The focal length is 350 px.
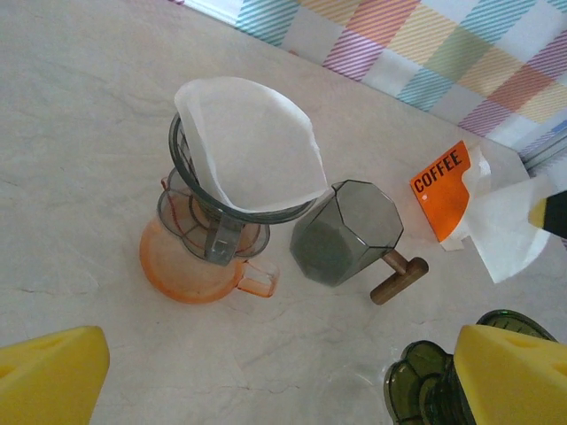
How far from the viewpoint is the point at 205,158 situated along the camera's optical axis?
193mm

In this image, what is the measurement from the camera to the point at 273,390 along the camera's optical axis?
317 millimetres

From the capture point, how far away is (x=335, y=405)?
1.099 feet

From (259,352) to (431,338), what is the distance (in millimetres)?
231

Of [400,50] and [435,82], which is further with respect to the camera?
[435,82]

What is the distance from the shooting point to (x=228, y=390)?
0.301 metres

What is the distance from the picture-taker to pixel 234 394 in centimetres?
30.2

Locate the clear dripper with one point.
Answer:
(213, 226)

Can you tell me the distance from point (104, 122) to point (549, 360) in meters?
0.423

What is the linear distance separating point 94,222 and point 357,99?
505mm

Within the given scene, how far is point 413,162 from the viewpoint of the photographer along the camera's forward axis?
619 mm

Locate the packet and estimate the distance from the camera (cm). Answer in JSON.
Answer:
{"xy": [441, 189], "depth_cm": 52.4}

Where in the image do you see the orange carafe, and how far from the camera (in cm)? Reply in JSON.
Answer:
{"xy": [181, 266], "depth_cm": 33.7}

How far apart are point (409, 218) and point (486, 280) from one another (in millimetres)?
157

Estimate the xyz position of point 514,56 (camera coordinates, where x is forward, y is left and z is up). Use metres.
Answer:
(0.643, -0.441, 0.295)

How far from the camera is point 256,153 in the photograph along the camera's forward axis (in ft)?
0.786

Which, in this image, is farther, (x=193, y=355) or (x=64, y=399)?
(x=193, y=355)

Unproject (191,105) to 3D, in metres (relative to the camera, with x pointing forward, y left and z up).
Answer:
(0.208, 0.052, 0.065)

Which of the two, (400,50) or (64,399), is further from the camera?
(400,50)

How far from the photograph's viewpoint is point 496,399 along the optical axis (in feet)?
0.253
